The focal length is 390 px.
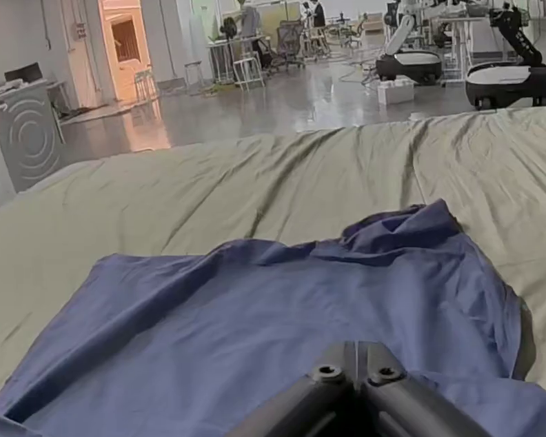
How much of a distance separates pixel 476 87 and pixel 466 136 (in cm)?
204.7

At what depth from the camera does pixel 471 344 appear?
357 millimetres

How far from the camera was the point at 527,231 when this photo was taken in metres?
0.503

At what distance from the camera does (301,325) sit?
0.463 m

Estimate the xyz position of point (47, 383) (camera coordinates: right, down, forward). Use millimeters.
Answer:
(-292, 209, 427)

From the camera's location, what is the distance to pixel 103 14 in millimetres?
6908

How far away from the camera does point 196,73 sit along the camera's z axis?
706.5 centimetres

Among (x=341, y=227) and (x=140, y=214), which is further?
(x=140, y=214)

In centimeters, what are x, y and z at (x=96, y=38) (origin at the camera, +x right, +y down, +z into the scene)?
(-379.6, -353.1, 709.8)

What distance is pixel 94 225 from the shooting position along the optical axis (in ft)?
2.841

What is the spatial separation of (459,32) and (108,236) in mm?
5129

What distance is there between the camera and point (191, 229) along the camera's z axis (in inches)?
29.52

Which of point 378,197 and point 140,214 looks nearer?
point 378,197

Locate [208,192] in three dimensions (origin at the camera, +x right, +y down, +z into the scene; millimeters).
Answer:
(-149, -57, 898)

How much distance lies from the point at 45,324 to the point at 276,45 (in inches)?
262.32

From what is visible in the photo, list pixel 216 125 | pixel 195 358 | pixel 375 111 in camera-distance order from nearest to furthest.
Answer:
pixel 195 358, pixel 375 111, pixel 216 125

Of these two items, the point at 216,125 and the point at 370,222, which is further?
the point at 216,125

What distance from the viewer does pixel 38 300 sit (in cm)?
62.3

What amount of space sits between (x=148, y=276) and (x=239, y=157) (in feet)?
1.807

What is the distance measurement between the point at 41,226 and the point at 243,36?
5750 mm

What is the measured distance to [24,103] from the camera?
2475 millimetres

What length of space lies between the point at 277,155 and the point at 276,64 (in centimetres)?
600.6

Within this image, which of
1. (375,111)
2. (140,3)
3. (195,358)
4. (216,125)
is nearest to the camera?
(195,358)
